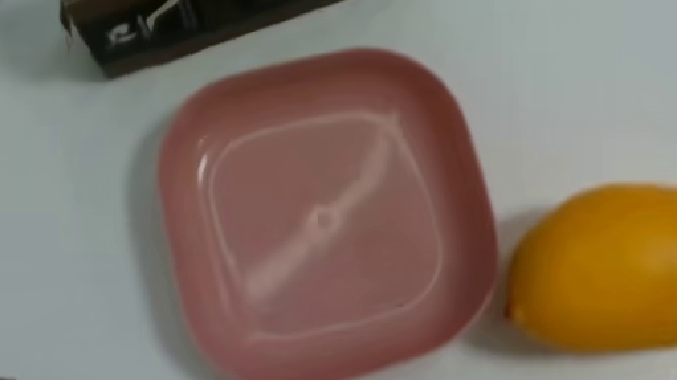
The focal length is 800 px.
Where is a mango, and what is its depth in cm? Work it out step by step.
Pixel: (631, 266)
Edges: (624, 186), (624, 348)
Span in the image = 348 − 186 = 162 px
True span ≈ 5.8 cm
Depth = focal length × true span ÷ span in the image = 800 × 5.8 ÷ 162 = 28.6 cm
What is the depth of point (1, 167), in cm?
31.6
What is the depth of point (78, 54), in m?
0.337
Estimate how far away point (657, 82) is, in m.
0.355
